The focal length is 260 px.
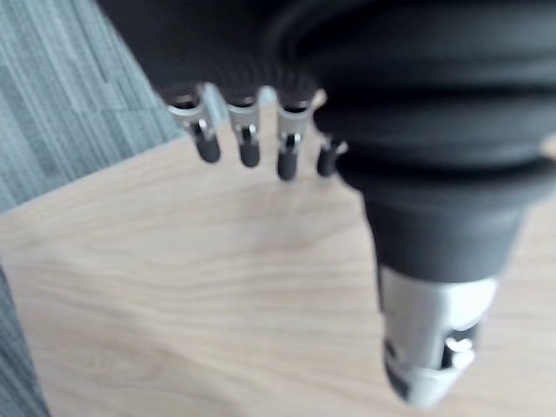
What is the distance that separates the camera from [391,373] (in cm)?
8.4

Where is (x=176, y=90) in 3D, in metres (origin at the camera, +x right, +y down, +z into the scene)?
(-0.036, -0.042, 0.089)

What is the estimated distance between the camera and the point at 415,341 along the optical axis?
0.07 m

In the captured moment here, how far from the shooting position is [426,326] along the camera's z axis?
0.214 feet

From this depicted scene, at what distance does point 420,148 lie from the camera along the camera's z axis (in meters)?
0.05

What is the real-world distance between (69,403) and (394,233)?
50.2 cm

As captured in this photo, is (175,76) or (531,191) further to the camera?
(175,76)

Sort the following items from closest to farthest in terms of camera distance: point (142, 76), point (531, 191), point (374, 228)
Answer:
point (531, 191), point (374, 228), point (142, 76)

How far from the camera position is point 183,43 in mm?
64

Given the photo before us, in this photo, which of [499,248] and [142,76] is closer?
[499,248]

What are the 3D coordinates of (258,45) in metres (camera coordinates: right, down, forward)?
(-0.006, -0.037, 0.057)

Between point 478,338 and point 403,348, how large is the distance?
2.90 inches

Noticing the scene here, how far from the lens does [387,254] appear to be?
0.07 m

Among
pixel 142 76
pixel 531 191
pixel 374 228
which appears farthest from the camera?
pixel 142 76

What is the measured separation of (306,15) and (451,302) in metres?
0.07

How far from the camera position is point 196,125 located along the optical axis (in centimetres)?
12.4

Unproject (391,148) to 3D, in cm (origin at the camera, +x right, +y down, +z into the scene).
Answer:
(2.1, -1.3, 5.1)

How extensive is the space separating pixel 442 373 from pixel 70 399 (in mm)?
471

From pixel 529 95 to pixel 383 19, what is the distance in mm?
25

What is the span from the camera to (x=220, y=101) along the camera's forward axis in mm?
1070

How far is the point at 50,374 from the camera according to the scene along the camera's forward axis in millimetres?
363
